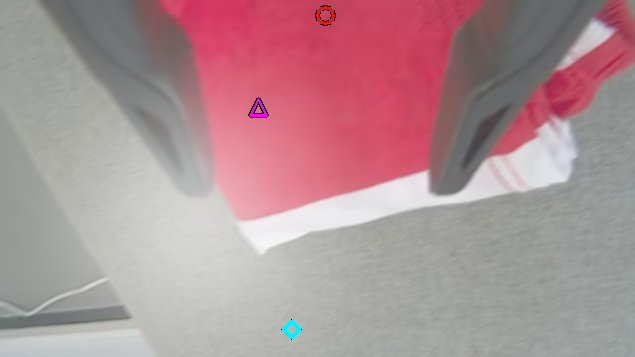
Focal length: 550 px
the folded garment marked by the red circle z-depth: 0.179 m
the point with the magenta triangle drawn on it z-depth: 0.204 m
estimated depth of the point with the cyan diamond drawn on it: 0.305 m
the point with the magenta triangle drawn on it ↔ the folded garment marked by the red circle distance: 0.043 m
